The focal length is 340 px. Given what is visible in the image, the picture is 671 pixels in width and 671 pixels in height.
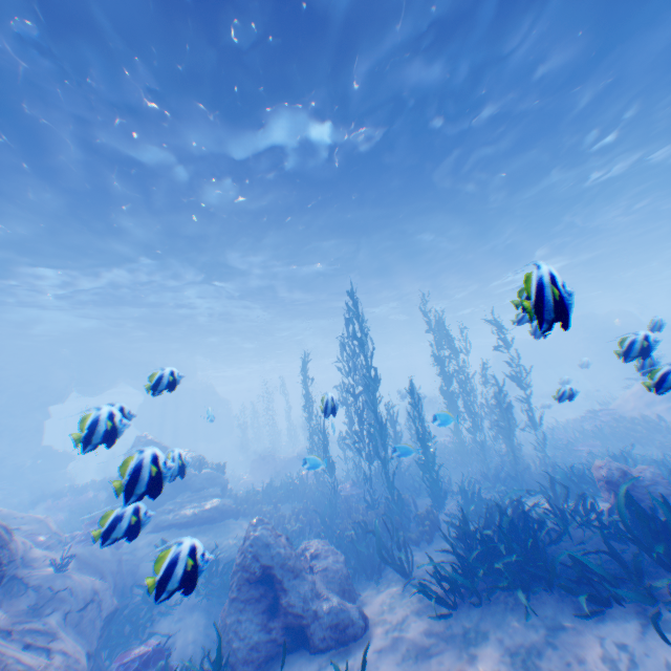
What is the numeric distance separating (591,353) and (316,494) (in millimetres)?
33030

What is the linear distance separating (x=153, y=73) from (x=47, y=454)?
30.2 meters

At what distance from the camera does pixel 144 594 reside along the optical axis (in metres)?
8.90

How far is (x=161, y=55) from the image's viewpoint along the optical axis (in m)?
7.67

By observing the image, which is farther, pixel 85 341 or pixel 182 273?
pixel 85 341

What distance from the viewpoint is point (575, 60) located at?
374 inches

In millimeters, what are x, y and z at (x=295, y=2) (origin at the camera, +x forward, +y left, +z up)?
(7105, 855, 7050)

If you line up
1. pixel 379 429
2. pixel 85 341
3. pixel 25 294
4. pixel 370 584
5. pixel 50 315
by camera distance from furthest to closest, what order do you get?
pixel 85 341, pixel 50 315, pixel 25 294, pixel 379 429, pixel 370 584

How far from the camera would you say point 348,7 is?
7355mm

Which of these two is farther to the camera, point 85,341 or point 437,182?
point 85,341

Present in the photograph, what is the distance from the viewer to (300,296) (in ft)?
80.8

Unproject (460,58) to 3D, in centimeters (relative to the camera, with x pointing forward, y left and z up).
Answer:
(889, -332, 735)

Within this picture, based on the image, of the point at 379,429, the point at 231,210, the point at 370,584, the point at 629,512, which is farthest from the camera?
the point at 231,210

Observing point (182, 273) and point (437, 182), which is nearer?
point (437, 182)

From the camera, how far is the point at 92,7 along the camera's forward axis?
6652 millimetres

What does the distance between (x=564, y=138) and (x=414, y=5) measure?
8.54m

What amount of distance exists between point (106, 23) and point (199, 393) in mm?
35166

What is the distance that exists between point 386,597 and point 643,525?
496cm

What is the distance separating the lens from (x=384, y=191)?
45.9ft

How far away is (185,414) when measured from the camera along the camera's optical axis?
120 ft

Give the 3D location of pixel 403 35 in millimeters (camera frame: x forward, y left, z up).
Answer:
(8086, -1630, 7239)

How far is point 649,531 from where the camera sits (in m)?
5.29

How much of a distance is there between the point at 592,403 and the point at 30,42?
39.3 m
